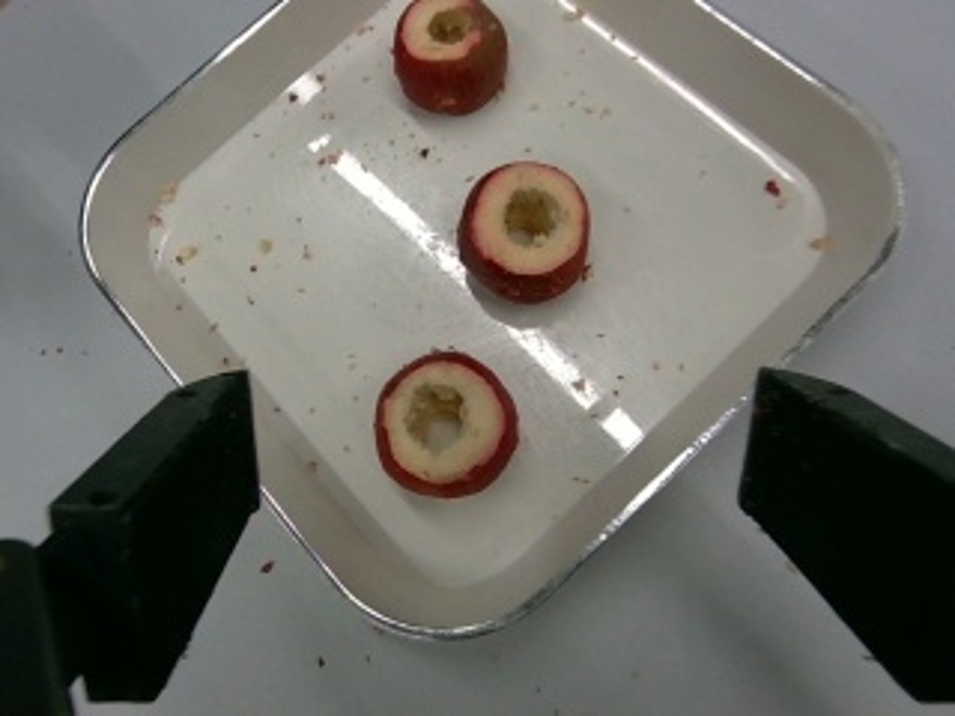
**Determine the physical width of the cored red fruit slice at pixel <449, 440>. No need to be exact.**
3 centimeters.

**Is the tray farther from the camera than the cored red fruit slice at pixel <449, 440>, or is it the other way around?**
The tray.

